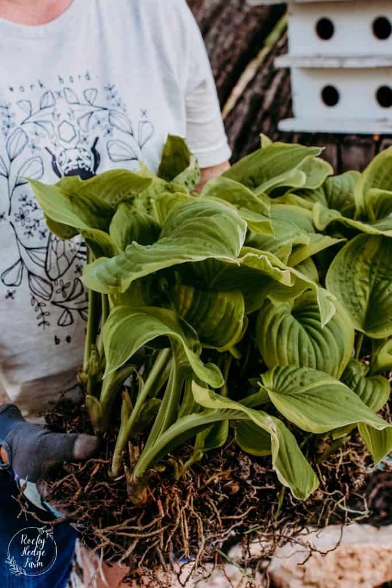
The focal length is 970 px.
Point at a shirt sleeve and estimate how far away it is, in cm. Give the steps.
Position in the image: (202, 103)
Edge pixels: (184, 2), (211, 166)
Apparent size = sqrt((211 - 184)^2 + (166 - 2)^2) = 166 px
Actual size ≈ 22.0 cm
Depth = focal length * actual size / apparent size = 970 * 22.0 / 166 = 128.6 cm
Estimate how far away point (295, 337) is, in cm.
89.6
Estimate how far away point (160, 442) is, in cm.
87.4
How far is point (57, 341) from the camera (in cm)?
114.7
